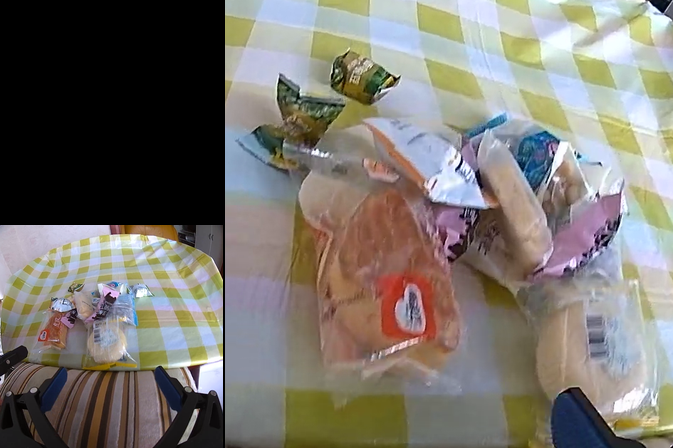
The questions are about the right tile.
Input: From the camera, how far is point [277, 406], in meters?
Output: 0.167
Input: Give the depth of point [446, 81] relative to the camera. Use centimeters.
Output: 41.4
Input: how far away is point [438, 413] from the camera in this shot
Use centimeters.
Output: 20.0
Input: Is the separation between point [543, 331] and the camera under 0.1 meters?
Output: no
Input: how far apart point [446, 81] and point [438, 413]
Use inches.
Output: 12.4
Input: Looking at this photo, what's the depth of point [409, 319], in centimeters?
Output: 16.3
